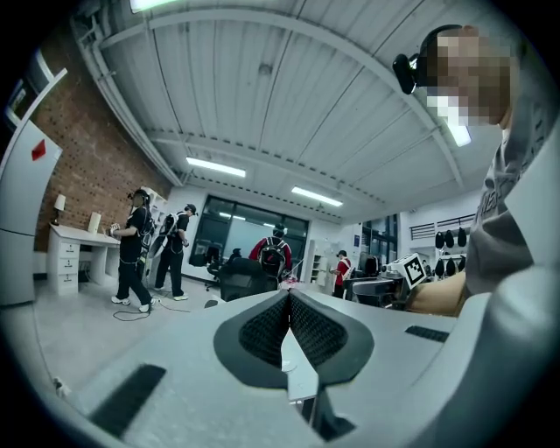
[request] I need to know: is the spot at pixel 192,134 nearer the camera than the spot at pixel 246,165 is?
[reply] yep
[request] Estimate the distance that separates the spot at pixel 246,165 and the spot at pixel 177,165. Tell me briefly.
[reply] About 219 centimeters, straight-line.
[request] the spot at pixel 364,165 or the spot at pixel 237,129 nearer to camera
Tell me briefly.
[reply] Going with the spot at pixel 237,129.
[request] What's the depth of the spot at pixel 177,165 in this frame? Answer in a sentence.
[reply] The camera is 293 centimeters from the spot at pixel 177,165.
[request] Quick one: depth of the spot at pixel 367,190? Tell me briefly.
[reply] Roughly 276 centimeters from the viewpoint.
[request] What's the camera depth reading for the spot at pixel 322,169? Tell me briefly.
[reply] Roughly 244 centimeters.
